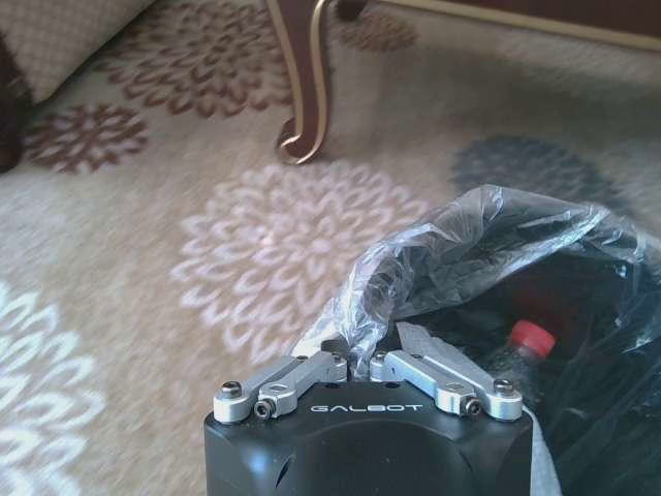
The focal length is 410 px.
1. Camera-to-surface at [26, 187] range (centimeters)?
Approximately 67.2 cm.
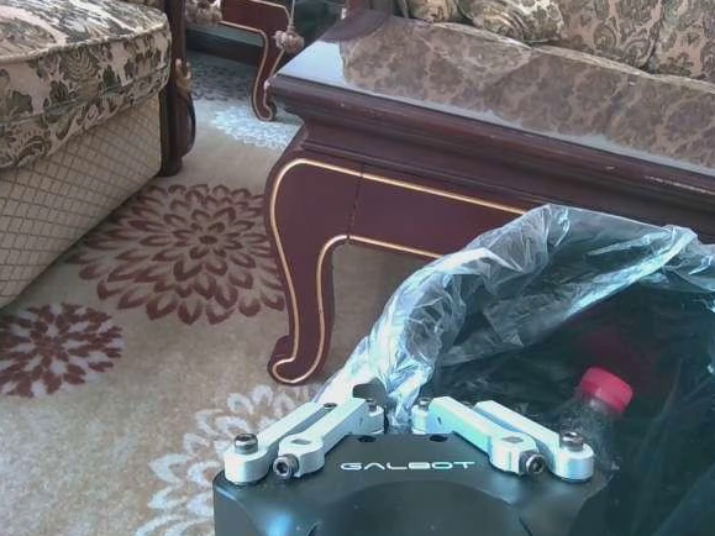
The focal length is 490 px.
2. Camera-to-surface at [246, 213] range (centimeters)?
Approximately 127.9 cm.
